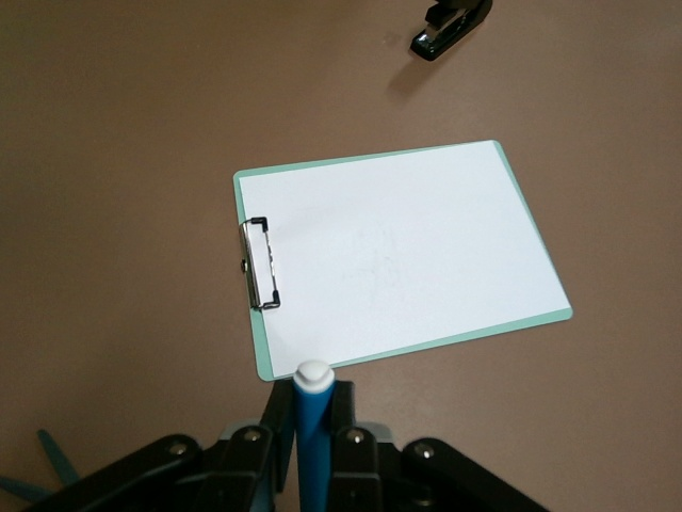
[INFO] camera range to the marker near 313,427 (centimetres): 16.1
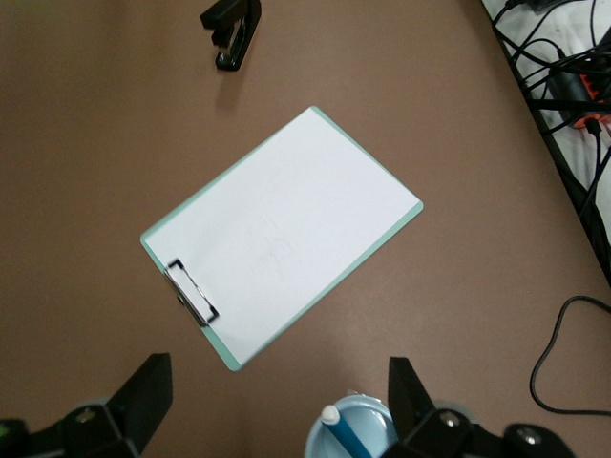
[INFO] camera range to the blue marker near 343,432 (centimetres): 30.4
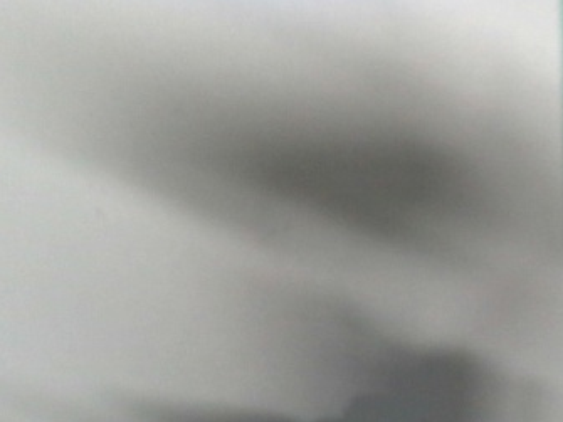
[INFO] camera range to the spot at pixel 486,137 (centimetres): 16.7
